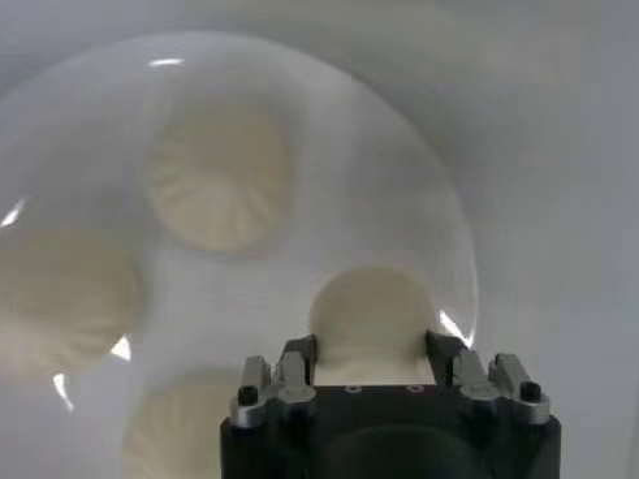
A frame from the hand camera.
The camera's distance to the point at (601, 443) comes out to 33 cm.
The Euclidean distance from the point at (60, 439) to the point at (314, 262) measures 17 cm.
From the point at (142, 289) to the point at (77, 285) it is 3 cm.
